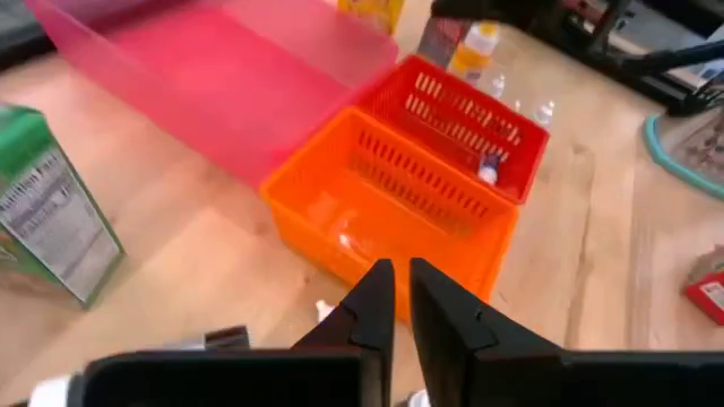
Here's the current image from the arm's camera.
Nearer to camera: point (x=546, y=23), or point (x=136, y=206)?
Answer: point (x=136, y=206)
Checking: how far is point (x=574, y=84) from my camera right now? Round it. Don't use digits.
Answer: fifty-one centimetres
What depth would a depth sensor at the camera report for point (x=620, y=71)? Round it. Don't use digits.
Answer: fifty-four centimetres
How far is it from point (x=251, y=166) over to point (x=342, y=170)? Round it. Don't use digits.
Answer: eight centimetres
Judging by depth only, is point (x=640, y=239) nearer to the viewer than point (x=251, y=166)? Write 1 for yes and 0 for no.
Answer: 0
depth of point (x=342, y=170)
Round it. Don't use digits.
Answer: thirty-one centimetres
